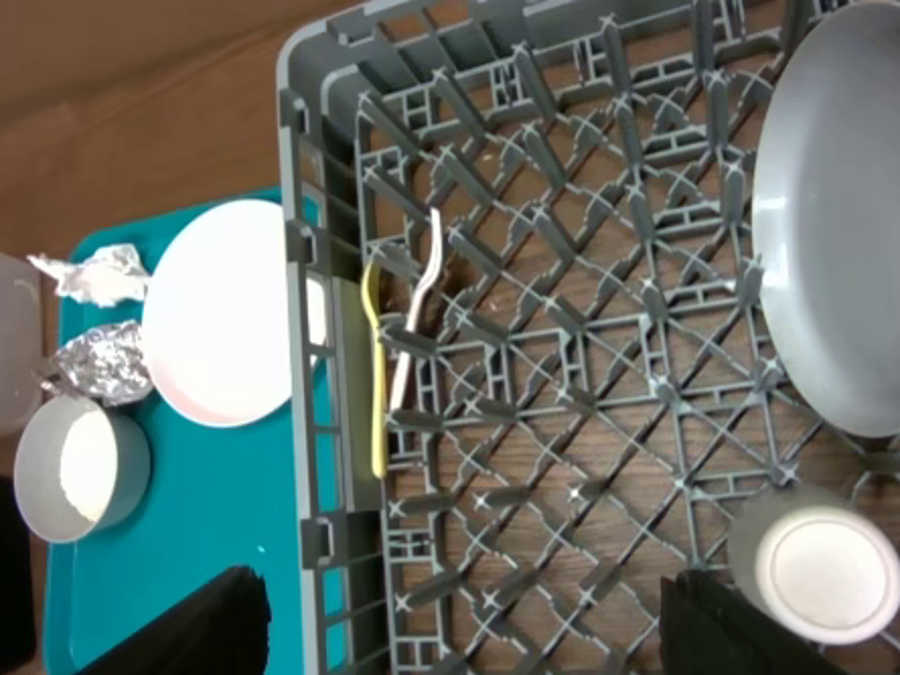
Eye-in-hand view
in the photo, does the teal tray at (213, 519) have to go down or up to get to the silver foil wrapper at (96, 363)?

up

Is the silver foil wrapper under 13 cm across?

yep

